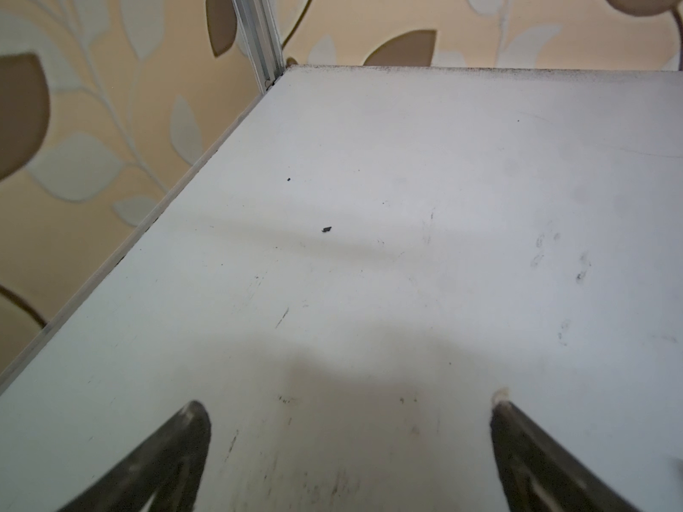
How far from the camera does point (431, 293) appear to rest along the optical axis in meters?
0.174

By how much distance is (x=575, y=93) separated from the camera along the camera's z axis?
11.25 inches

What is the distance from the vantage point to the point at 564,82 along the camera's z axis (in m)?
0.302

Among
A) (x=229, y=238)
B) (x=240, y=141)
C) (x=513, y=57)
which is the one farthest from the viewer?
(x=513, y=57)

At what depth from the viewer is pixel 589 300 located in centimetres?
15.9

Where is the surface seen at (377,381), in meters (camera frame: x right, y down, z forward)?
(0.019, 0.061, 0.149)

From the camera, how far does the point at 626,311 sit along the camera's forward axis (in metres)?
0.153

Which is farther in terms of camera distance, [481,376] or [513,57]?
[513,57]

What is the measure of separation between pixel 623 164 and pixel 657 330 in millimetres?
139

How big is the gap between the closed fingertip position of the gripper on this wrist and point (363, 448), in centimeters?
5.2

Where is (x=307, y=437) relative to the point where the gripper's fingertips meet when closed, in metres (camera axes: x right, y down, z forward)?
(-0.019, 0.031, 0.045)

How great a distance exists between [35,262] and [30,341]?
6.0cm

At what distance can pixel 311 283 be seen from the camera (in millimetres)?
190

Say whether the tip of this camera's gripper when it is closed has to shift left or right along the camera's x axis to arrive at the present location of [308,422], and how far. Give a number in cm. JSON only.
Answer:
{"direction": "left", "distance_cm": 1.8}

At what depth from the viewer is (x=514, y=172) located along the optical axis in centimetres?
22.8

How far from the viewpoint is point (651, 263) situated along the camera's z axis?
0.550 feet

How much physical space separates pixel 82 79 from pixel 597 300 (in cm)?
40.3

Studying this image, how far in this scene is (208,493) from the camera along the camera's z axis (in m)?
0.131

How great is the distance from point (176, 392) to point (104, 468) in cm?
4.0

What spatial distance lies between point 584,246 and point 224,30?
44.9 cm

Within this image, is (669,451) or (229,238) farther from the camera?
(229,238)

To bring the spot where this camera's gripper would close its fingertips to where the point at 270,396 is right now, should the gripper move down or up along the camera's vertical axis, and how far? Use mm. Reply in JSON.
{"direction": "down", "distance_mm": 18}

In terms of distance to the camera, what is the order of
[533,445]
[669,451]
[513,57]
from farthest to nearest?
[513,57] → [669,451] → [533,445]

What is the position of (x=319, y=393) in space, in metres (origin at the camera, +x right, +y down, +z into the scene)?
(-0.011, 0.067, 0.150)

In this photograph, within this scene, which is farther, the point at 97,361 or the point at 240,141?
the point at 240,141

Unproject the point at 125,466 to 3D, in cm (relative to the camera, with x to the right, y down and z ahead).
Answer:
(-5.0, 4.6, 6.8)

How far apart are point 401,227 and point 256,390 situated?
0.135m
